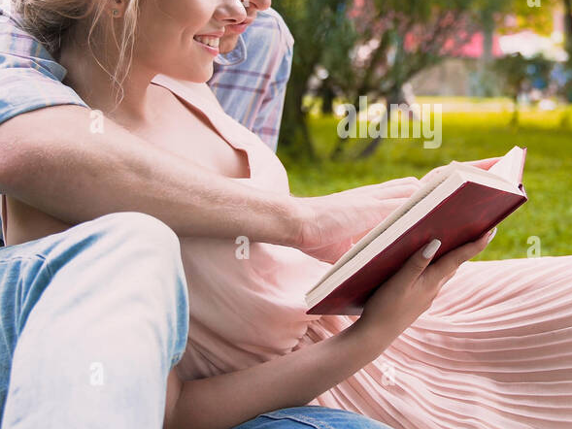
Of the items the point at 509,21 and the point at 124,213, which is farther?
the point at 509,21

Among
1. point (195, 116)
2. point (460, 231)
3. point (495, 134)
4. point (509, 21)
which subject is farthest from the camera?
point (509, 21)

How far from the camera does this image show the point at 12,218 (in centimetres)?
188

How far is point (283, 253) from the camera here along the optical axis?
2.09 metres

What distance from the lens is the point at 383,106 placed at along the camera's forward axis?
11.3 m

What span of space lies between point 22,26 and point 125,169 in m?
0.46

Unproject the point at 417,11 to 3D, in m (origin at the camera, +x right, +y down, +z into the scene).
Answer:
(1.25, -1.94, 9.75)

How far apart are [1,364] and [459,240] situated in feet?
2.67

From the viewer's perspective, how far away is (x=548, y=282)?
2.31 metres

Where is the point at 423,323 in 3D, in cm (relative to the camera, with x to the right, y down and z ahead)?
(32, 25, 238)

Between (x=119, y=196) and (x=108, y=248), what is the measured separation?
257mm

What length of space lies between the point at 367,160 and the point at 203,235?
9.05m

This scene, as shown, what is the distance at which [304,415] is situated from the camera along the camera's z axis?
185 cm

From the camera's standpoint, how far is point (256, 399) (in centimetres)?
190

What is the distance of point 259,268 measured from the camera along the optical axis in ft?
6.54

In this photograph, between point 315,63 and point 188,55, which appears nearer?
point 188,55

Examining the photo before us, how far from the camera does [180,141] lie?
2.08 m

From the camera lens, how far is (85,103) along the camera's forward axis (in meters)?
1.96

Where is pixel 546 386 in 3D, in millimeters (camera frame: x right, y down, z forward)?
(571, 379, 2251)

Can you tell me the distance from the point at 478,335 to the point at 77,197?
3.40 feet

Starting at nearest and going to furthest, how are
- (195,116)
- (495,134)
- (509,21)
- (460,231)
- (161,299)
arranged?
1. (161,299)
2. (460,231)
3. (195,116)
4. (495,134)
5. (509,21)

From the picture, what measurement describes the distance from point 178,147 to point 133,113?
0.11m
